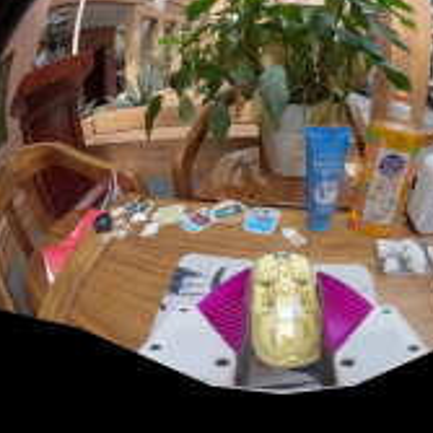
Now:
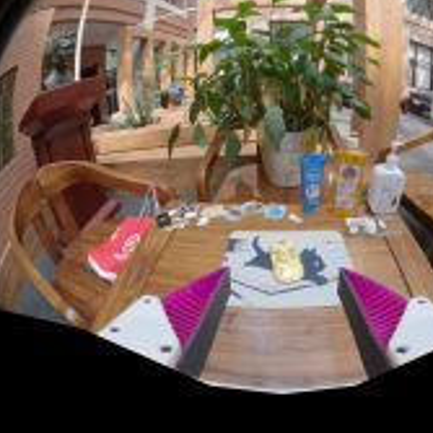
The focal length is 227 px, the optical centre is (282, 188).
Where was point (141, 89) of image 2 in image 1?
[149, 69]
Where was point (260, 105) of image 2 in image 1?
[258, 67]
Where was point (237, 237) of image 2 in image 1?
[190, 266]
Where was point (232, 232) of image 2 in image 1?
[185, 254]
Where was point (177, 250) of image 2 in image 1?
[106, 274]
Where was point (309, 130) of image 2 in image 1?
[323, 105]
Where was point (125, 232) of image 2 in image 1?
[84, 228]
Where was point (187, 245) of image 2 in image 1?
[120, 268]
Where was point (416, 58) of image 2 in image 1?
out of view
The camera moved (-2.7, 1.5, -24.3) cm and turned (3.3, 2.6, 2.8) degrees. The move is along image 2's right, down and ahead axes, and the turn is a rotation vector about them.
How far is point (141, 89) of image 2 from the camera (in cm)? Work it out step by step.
Match in image 1: (149, 69)
Lens distortion: too large to triangulate
Estimated depth ≈ 446.9 cm
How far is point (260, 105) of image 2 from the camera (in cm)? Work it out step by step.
Match in image 1: (258, 67)
Lens distortion: too large to triangulate
Estimated depth ≈ 87.3 cm
